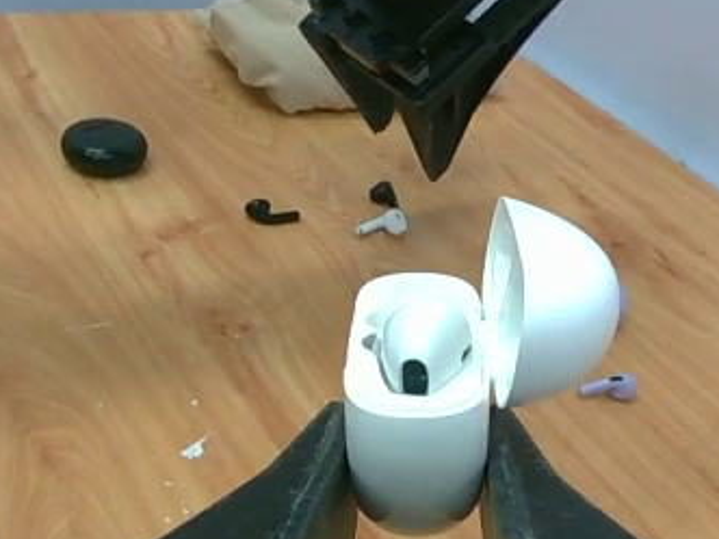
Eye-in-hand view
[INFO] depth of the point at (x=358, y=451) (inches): 5
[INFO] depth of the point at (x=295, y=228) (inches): 20
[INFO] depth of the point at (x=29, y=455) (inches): 14
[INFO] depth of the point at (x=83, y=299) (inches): 17
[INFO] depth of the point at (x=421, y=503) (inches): 4
